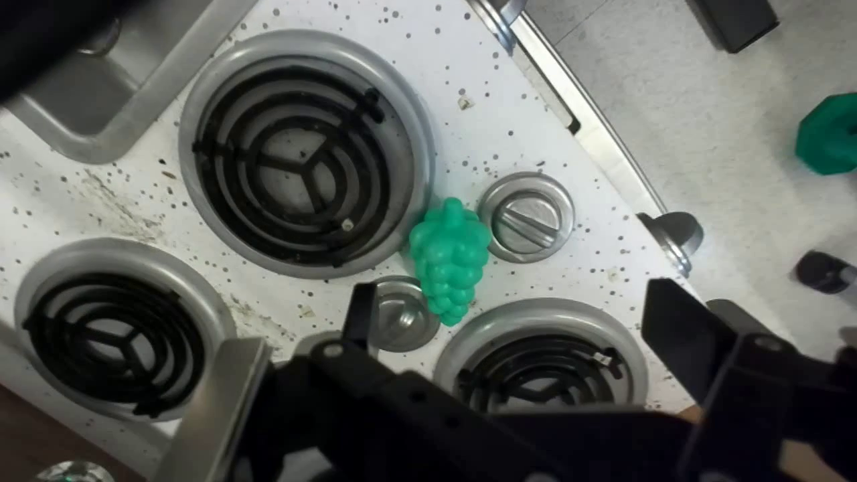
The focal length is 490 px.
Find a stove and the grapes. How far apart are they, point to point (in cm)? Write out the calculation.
Stove: pixel (462, 144), depth ≈ 26.2 cm
Grapes: pixel (452, 258), depth ≈ 24.8 cm
Gap in the image plane ≈ 6.1 cm
Depth gap = 26.2 - 24.8 = 1.4 cm
Distance = √(gap in the image plane² + depth gap²) = √(6.1² + 1.4²) = 6.3 cm
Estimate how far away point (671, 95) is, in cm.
82.4
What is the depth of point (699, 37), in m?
0.787
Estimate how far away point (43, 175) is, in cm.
27.9
